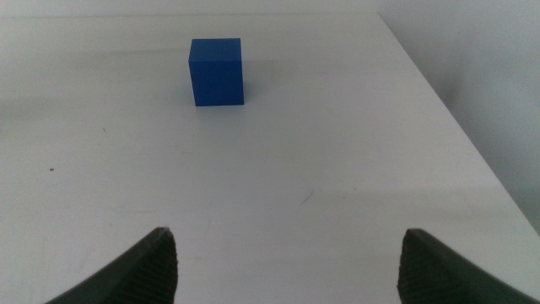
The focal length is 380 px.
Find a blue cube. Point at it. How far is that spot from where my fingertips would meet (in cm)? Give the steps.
Where the fingertips would meet: pixel (287, 256), depth: about 11.9 cm
Blue cube: pixel (218, 72), depth: about 37.1 cm
Forward = object depth - fingertip depth = 37.1 - 11.9 = 25.2 cm
Right of the fingertips: about -5.2 cm
Down from the fingertips: about -11.2 cm
Straight-line distance = sqrt(forward^2 + right^2 + down^2) = sqrt(25.2^2 + (-5.2)^2 + (-11.2)^2) = 28.1 cm
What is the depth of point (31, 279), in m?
0.238
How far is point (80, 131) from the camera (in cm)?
36.0
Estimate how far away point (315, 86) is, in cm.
42.6
